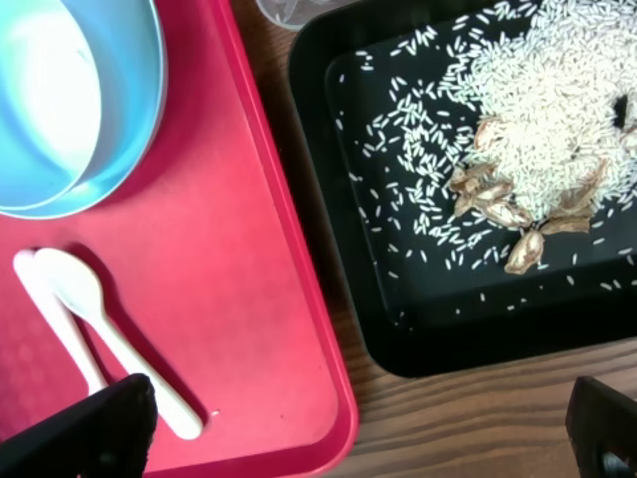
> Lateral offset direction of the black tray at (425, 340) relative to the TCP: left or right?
Right.
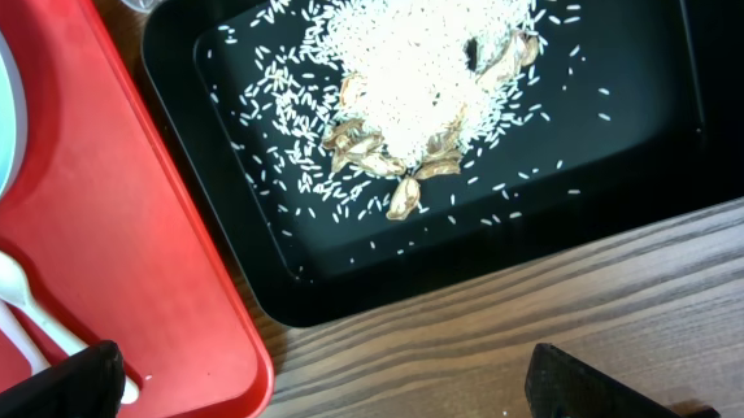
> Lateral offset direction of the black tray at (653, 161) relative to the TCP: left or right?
Right.
